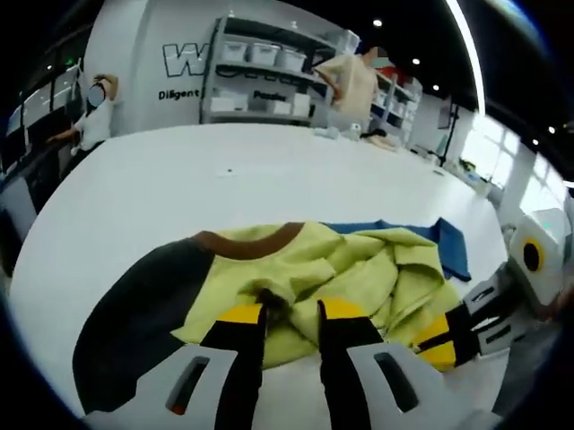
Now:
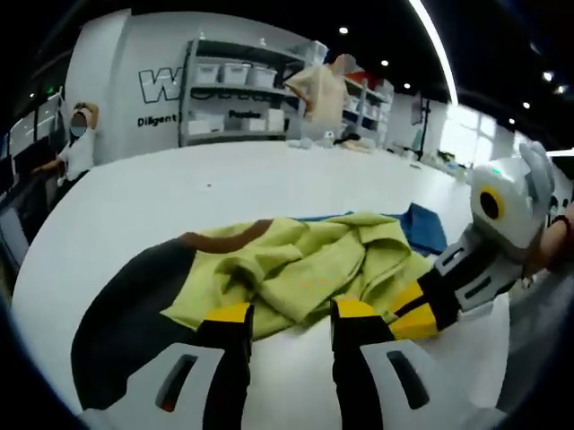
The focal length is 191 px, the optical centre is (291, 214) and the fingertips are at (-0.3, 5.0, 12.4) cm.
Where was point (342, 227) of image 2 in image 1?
[377, 242]
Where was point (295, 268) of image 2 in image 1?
[327, 290]
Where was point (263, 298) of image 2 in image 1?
[291, 322]
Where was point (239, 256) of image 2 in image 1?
[265, 269]
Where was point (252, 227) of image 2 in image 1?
[280, 230]
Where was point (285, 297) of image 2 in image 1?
[313, 321]
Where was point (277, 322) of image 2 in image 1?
[304, 347]
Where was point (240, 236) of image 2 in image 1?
[266, 240]
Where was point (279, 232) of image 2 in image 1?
[312, 244]
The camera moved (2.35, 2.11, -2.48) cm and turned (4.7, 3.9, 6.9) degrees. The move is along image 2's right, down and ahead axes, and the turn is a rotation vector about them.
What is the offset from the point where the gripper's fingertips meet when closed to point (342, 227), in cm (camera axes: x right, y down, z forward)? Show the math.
In image 1: (377, 242)
Lens distortion: too large to triangulate
Depth by eye ≈ 21.7 cm
Right of the camera ≈ 6.0 cm
Down from the camera ≈ 1.5 cm
Offset = (right, down, depth) − fingertips = (6.0, 1.5, 21.7) − (-0.3, 5.0, 12.4) = (6.3, -3.5, 9.3) cm
Would the fingertips close on that exact spot? no
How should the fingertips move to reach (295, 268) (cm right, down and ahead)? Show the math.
In image 1: (327, 290)
Lens distortion: too large to triangulate
Depth by eye ≈ 16.7 cm
Right of the camera ≈ 0.4 cm
Down from the camera ≈ 4.9 cm
Offset = (right, down, depth) − fingertips = (0.4, 4.9, 16.7) − (-0.3, 5.0, 12.4) = (0.7, -0.1, 4.3) cm
Would the fingertips close on that exact spot? no
